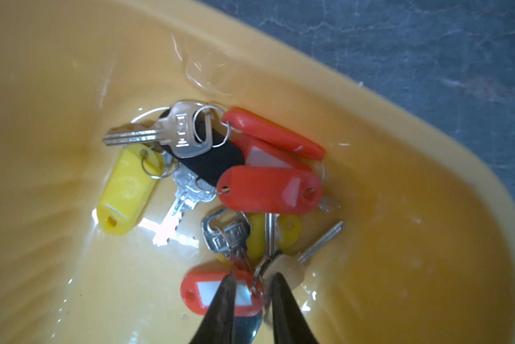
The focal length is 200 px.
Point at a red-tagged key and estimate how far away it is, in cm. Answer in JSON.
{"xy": [244, 121], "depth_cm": 9.1}
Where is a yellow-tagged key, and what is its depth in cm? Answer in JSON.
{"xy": [129, 185], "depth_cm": 9.9}
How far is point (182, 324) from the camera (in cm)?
11.8
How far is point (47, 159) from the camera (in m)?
0.081
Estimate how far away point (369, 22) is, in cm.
10.1
